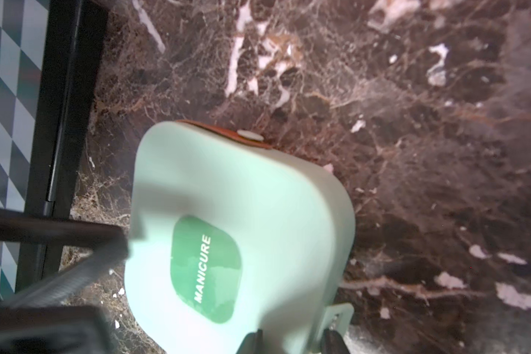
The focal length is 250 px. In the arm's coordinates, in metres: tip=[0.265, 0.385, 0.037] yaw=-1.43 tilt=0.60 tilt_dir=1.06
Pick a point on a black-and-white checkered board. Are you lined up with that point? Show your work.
Black-and-white checkered board: pixel (6, 25)
Going straight down, the gripper lands at: (292, 339)
Offset right in the image ≈ -0.214 m
Offset up in the image ≈ 0.148 m
Image right, in the arm's axes = (cos(yaw), sin(yaw)) = (cos(-1.43), sin(-1.43)) = (0.140, -0.990)
Image up, in the arm's axes = (-sin(yaw), cos(yaw)) = (0.990, 0.140)
Move = offset right · image right + offset up · image up = -0.214 · (0.140, -0.990) + 0.148 · (0.990, 0.140) = (0.117, 0.233) m
New position = tip + move = (0.265, 0.385) + (0.117, 0.233) = (0.382, 0.618) m
Distance to move = √(0.117² + 0.233²) = 0.261 m
Lined up (within 0.02 m)? 0.261 ≥ 0.02, so no
